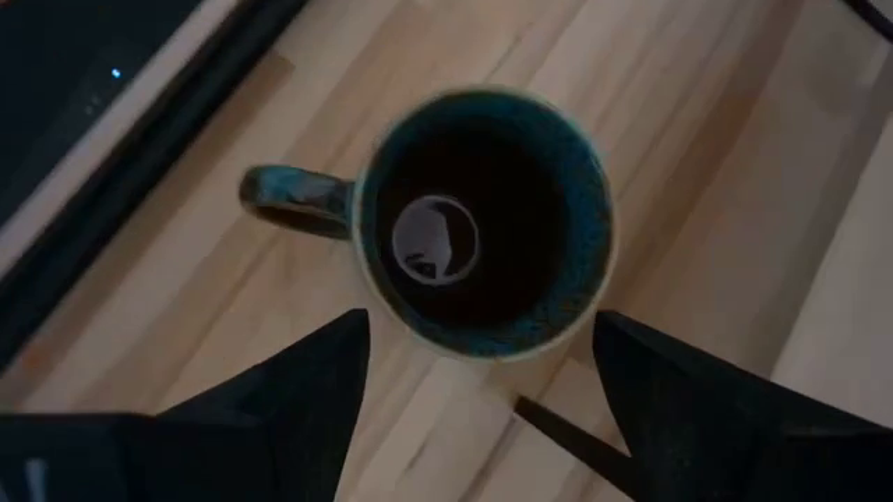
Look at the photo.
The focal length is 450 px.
Image-frame vertical shift to point the gripper at the handle located at (296, 197) - Up.
the handle located at (296, 197) L/R of the gripper - Left.
the dark mug located at (472, 215) approach-axis distance ahead of gripper - 16.0 cm.
the handle located at (296, 197) camera range - 15.3 cm.
